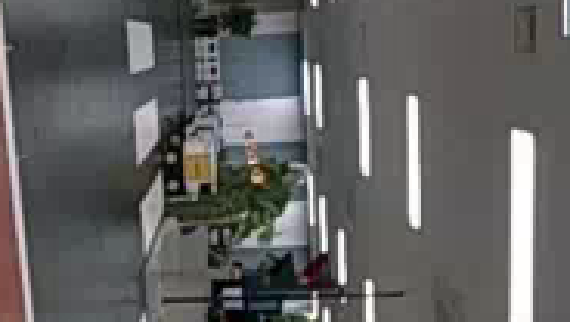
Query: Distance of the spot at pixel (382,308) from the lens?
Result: 873 cm or so.
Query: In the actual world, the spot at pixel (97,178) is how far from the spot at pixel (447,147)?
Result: Somewhere around 284 cm.
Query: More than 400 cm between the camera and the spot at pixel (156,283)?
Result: yes
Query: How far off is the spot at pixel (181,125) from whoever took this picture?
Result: That's 1120 cm.
